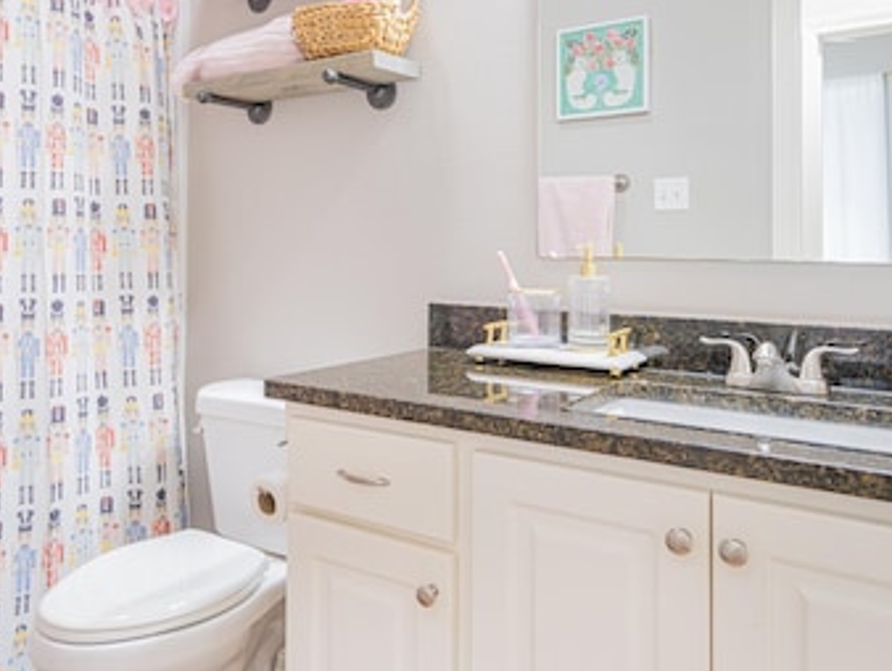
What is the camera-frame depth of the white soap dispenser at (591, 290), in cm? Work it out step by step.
Opposite edges: (590, 244), (590, 349)
True size across the view ~ 20.4 cm
Size in the image = 349 - 244 = 105 px
Focal length ~ 790 px
Depth = focal length * true size / size in the image = 790 * 20.4 / 105 = 153.5 cm
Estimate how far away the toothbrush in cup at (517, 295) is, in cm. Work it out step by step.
Opposite edges: (500, 250), (514, 335)
True size across the view ~ 17.3 cm
Size in the image = sqrt((514 - 500)**2 + (335 - 250)**2) = 86 px
Depth = focal length * true size / size in the image = 790 * 17.3 / 86 = 158.9 cm
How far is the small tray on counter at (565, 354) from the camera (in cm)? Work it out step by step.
Opposite edges: (471, 360), (664, 350)
True size across the view ~ 36.3 cm
Size in the image = sqrt((664 - 471)**2 + (360 - 350)**2) = 193 px
Depth = focal length * true size / size in the image = 790 * 36.3 / 193 = 148.6 cm
